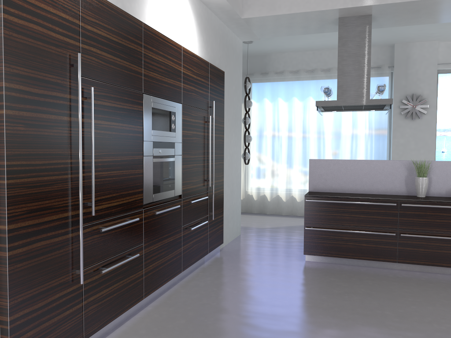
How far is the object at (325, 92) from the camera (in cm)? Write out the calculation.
Endpoints: (326, 86), (326, 100)
Actual size ~ 20.6 cm
Size in the image = 100 - 86 = 14 px
Focal length ~ 390 px
Distance from the camera = focal length * actual size / size in the image = 390 * 20.6 / 14 = 573.9 cm
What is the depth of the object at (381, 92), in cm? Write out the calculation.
Endpoints: (384, 83), (379, 96)
Actual size ~ 18.4 cm
Size in the image = sqrt((384 - 379)**2 + (96 - 83)**2) = 14 px
Distance from the camera = focal length * actual size / size in the image = 390 * 18.4 / 14 = 512.6 cm
